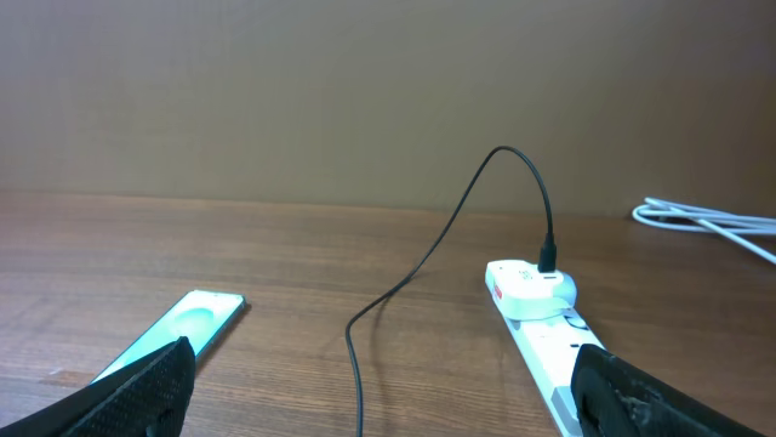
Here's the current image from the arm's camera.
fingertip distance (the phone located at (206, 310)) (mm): 351
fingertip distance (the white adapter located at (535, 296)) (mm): 284
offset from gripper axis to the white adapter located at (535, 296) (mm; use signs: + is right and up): 131, -135
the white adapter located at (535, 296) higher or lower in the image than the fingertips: higher
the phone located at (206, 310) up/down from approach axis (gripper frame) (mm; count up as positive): -176
